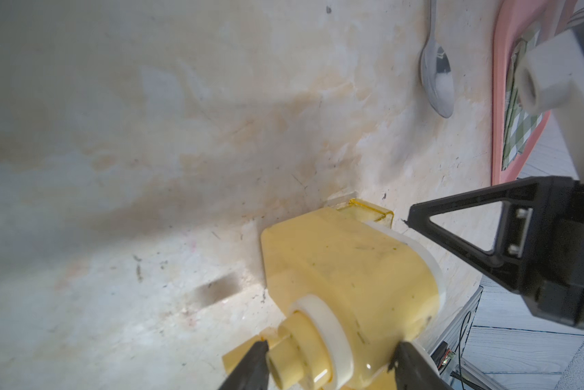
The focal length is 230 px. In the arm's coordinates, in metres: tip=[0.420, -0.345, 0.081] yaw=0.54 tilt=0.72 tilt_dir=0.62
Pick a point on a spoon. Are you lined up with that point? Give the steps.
Spoon: pixel (435, 65)
Going straight down, the gripper lands at: (321, 342)
Offset right in the picture ≈ 0.154 m
Offset up in the picture ≈ 0.108 m
Picture right, in the arm's axes = (cos(yaw), sin(yaw)) = (cos(0.54), sin(0.54)) = (0.858, 0.514)
Picture up, in the arm's axes = (-sin(yaw), cos(yaw)) = (-0.514, 0.858)
Move = offset right × picture right + offset up × picture up = 0.154 × (0.858, 0.514) + 0.108 × (-0.514, 0.858) = (0.077, 0.172) m
New position = tip + move = (0.420, -0.345) + (0.077, 0.172) = (0.497, -0.173) m
Length of the move = √(0.077² + 0.172²) = 0.188 m
Lined up (within 0.02 m)? 0.188 ≥ 0.02, so no
